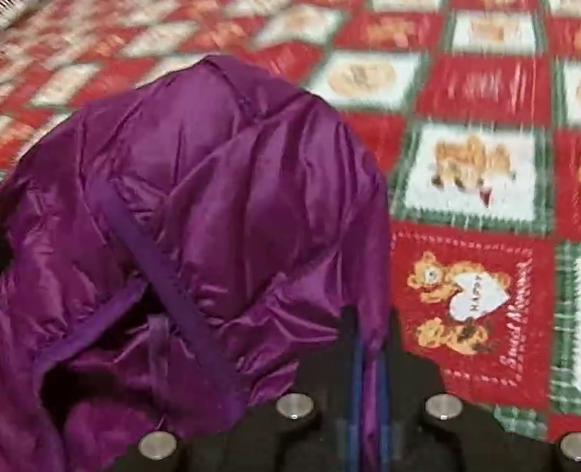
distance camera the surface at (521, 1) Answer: 39.3 cm
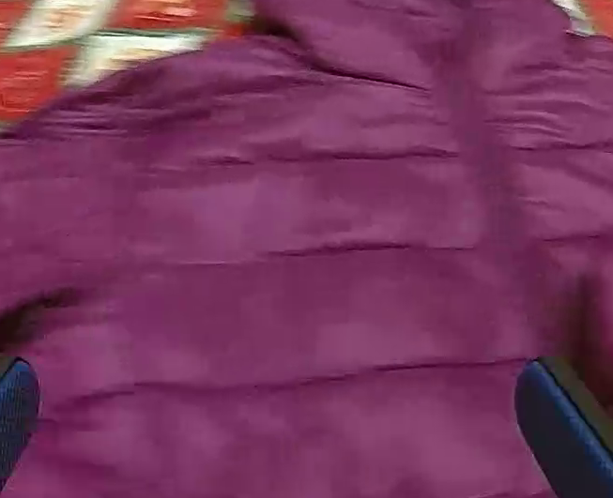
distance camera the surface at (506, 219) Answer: 25.2 cm
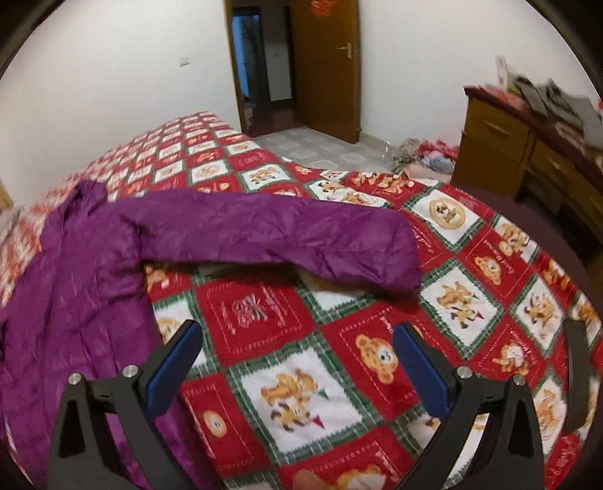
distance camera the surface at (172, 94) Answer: 146.8 cm
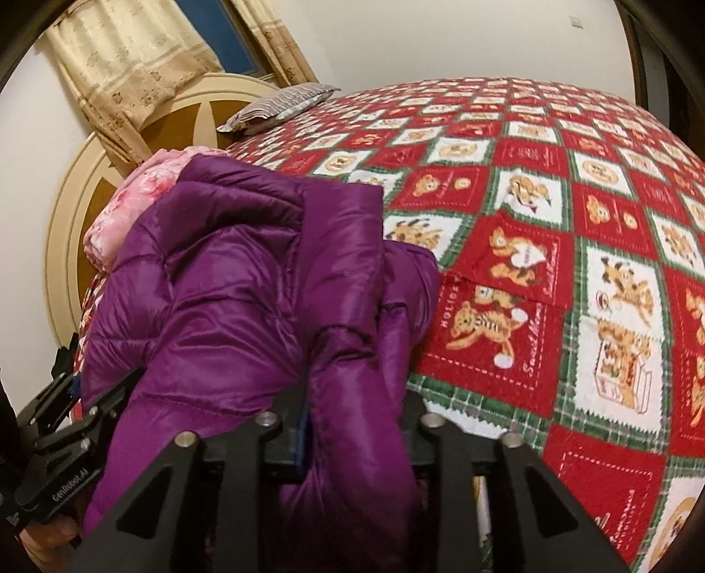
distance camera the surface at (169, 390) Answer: 9.1 cm
